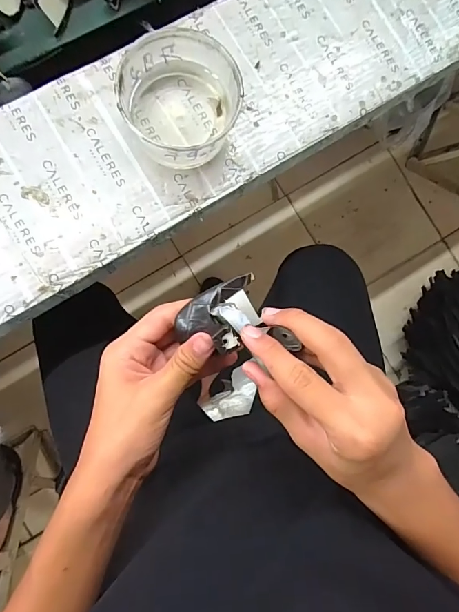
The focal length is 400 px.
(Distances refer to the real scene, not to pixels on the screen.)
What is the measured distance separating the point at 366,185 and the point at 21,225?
4.138 feet

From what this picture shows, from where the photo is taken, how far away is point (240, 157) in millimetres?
438

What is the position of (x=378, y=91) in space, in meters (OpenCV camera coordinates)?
(0.174, -0.251, 0.463)

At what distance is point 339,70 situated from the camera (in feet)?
1.508

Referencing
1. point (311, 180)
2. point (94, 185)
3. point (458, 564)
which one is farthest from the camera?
point (311, 180)

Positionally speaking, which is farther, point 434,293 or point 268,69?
point 434,293

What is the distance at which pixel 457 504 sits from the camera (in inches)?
11.14

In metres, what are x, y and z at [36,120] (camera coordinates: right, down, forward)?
(-0.204, -0.197, 0.419)

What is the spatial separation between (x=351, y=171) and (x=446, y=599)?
1374 millimetres

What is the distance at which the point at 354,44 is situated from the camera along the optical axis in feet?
1.524

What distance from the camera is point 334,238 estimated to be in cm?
137.4

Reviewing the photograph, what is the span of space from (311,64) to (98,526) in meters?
0.503

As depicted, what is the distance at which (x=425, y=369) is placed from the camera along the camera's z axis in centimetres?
122.6

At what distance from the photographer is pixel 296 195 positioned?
135.3 cm

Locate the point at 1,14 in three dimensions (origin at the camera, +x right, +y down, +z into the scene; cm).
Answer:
(-24.6, -31.5, 42.6)

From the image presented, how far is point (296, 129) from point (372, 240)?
3.396 feet

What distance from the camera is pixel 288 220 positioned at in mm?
1346

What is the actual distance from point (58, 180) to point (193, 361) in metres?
0.270

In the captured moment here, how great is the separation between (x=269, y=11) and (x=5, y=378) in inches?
42.80

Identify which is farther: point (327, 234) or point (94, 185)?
point (327, 234)

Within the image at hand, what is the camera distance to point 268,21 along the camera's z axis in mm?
456

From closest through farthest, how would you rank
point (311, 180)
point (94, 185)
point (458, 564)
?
point (458, 564), point (94, 185), point (311, 180)
